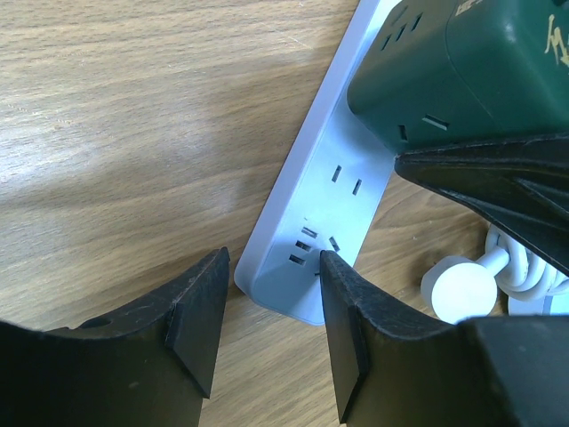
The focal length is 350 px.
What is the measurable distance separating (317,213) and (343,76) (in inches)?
2.47

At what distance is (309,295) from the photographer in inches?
5.99

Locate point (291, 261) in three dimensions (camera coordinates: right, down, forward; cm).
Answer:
(0.2, 1.8, 14.7)

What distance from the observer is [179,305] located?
3.42 inches

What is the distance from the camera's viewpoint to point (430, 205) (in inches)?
8.65

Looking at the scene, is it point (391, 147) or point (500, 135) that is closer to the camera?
point (500, 135)

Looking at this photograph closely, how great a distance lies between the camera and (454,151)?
106 millimetres

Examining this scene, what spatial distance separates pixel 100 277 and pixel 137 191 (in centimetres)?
3.7

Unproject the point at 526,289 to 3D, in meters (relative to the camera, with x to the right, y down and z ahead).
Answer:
(0.144, 0.043, 0.206)

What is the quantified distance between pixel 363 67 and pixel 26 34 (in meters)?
0.12

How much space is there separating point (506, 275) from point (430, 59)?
0.16m

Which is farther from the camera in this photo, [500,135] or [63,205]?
[63,205]

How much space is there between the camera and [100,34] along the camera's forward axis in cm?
13.2

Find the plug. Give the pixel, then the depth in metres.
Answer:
[462, 71], 0.088 metres

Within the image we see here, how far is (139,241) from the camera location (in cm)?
14.3

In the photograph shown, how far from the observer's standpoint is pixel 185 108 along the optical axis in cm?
14.8

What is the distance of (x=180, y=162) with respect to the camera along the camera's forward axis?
14.8 centimetres
